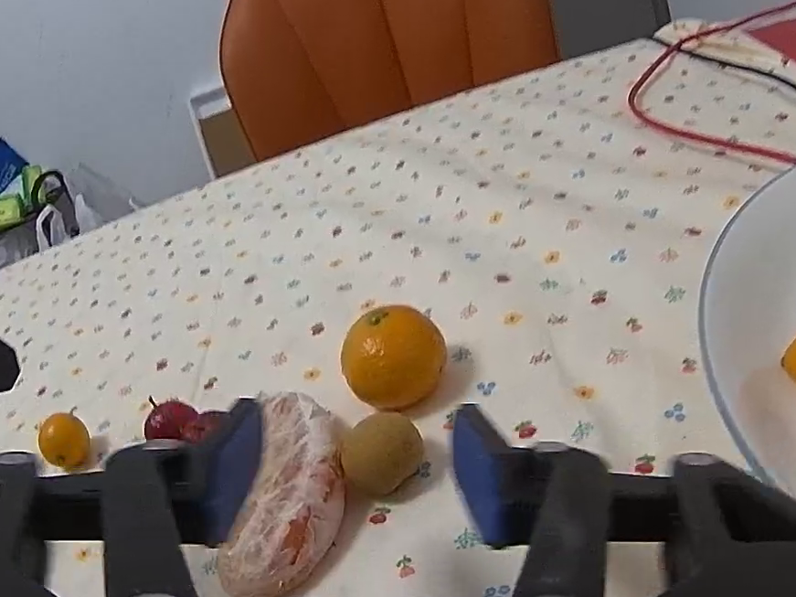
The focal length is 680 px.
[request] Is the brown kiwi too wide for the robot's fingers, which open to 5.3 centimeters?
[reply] No
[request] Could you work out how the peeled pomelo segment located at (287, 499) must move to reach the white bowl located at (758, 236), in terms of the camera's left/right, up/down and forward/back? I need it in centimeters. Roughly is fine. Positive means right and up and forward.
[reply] [16, 9, 0]
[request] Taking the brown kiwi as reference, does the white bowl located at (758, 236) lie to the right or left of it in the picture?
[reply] right
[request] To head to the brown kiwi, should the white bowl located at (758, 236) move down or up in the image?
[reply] down
